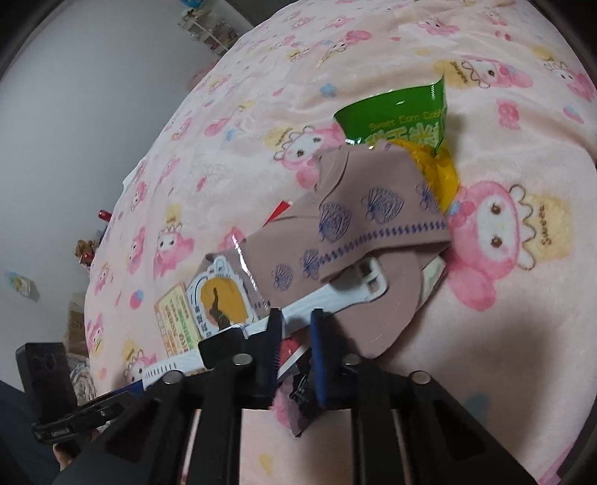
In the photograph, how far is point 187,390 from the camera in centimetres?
6.5

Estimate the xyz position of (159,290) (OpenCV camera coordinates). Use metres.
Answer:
(-0.159, 0.040, 0.230)

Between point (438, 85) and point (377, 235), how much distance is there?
0.389ft

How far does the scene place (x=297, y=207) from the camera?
144mm

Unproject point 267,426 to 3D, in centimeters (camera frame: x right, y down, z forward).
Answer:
(-1.8, 10.4, 11.2)

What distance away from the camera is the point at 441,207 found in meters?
0.11

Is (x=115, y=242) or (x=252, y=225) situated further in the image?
(x=115, y=242)

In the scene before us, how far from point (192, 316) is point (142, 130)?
1970mm

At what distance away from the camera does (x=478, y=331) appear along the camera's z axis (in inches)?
3.13

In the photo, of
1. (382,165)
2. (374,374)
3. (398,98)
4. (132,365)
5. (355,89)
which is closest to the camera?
(374,374)

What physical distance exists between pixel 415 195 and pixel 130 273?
1.273 feet

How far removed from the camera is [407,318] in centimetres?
9.4

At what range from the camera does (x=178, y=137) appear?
1.407 ft

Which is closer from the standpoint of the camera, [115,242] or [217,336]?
[217,336]

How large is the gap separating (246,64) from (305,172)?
0.54m

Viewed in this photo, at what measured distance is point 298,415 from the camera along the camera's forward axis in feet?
0.34

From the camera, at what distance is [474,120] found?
107 millimetres
